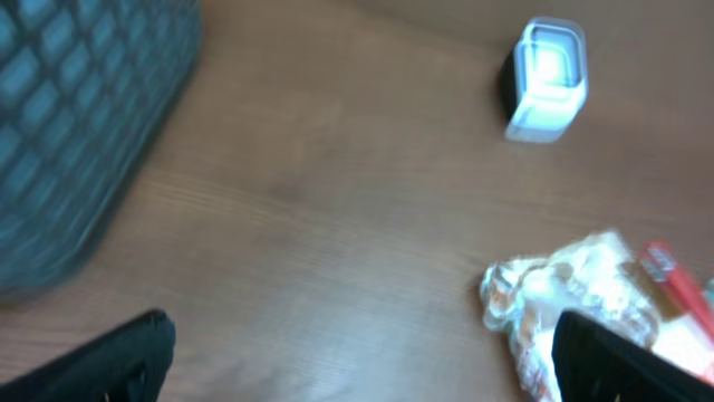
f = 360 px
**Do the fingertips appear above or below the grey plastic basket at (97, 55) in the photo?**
below

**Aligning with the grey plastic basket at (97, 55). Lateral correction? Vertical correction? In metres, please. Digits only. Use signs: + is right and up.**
(-0.181, +0.054)

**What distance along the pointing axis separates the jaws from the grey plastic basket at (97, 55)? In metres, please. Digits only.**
0.197

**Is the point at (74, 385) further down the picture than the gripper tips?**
yes

